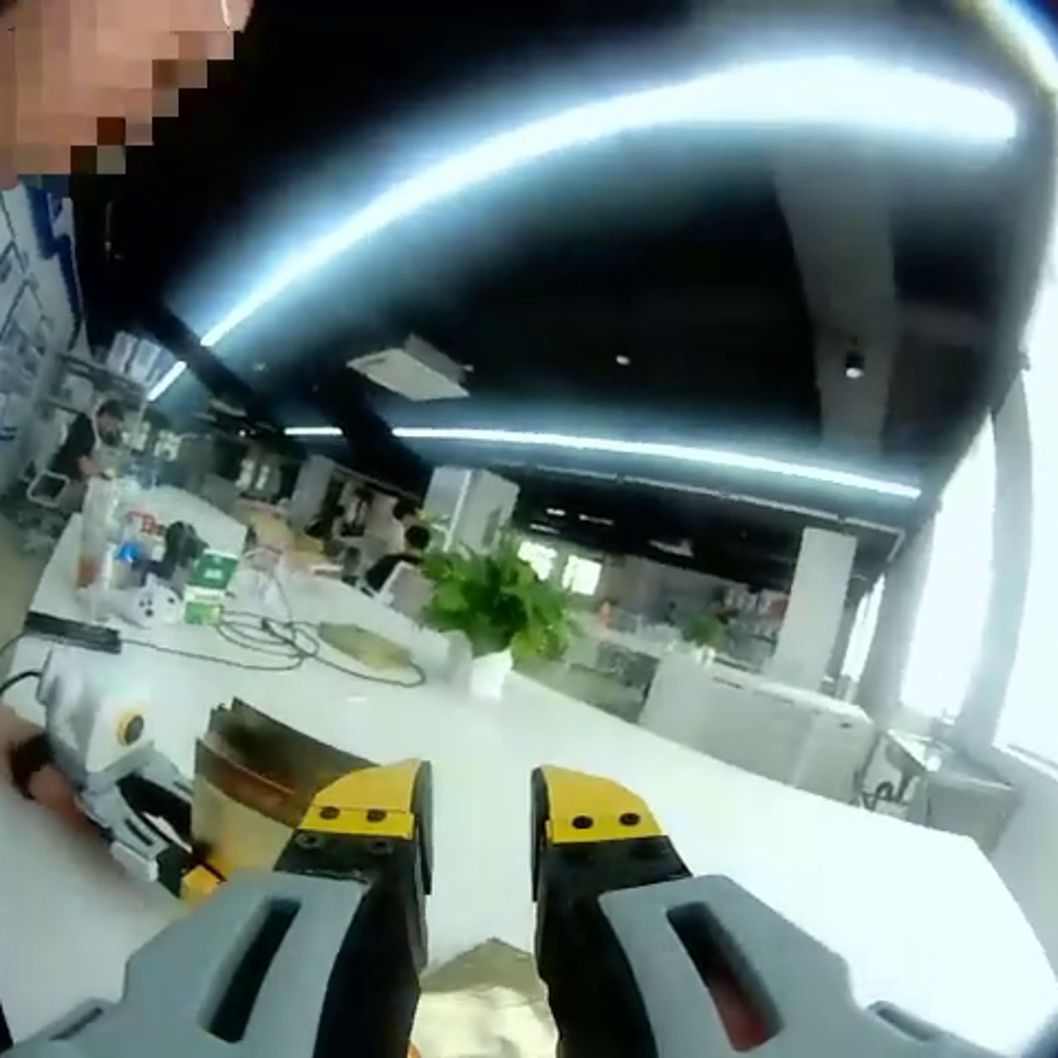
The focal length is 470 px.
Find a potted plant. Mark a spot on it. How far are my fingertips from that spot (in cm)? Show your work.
Where the fingertips would meet: pixel (535, 734), depth ≈ 12.8 cm
Potted plant: pixel (490, 596), depth ≈ 89.8 cm
Ahead = object depth - fingertip depth = 89.8 - 12.8 = 77.0 cm
Right of the fingertips ≈ -2.2 cm
Down from the fingertips ≈ 4.6 cm
Total distance = √(ahead² + right² + down²) = √(77.0² + (-2.2)² + 4.6²) = 77.2 cm
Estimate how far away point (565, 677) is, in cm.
384.9
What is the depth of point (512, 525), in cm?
544.4
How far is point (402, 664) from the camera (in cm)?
100.6
